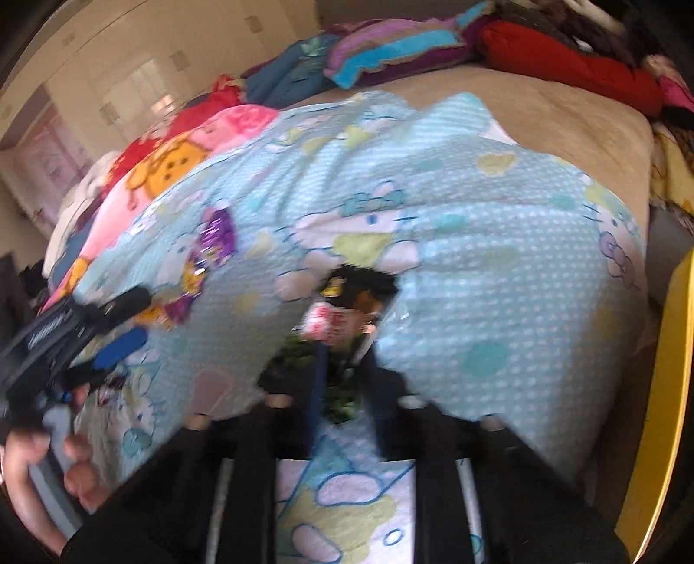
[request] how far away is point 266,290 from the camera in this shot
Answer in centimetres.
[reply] about 17 cm
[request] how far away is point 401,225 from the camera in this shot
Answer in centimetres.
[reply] about 16 cm
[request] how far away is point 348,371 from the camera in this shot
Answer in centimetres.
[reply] about 11 cm
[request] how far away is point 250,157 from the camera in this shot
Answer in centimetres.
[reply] about 30 cm
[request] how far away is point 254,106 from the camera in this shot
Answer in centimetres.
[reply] about 42 cm
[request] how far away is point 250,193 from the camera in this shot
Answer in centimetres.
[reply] about 25 cm
